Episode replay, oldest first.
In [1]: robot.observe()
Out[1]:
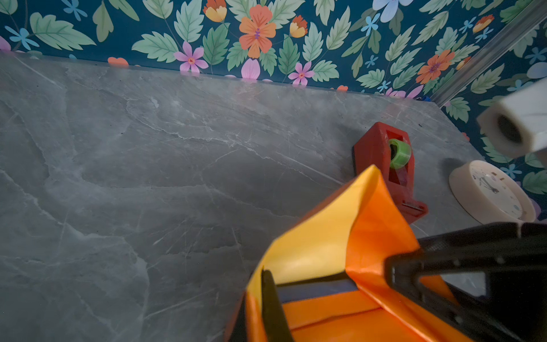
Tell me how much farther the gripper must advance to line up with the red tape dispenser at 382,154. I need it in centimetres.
20 centimeters
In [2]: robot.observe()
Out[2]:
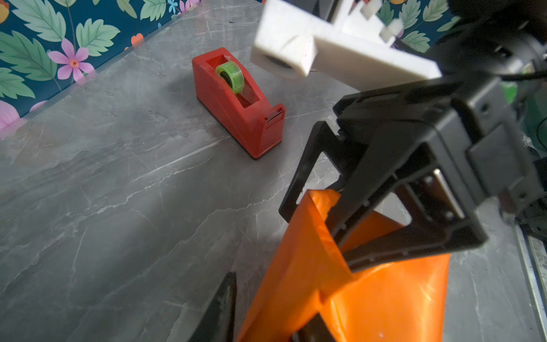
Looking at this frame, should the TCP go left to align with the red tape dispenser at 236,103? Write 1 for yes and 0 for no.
1
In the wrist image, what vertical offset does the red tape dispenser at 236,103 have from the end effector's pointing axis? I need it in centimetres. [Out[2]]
up by 5 centimeters
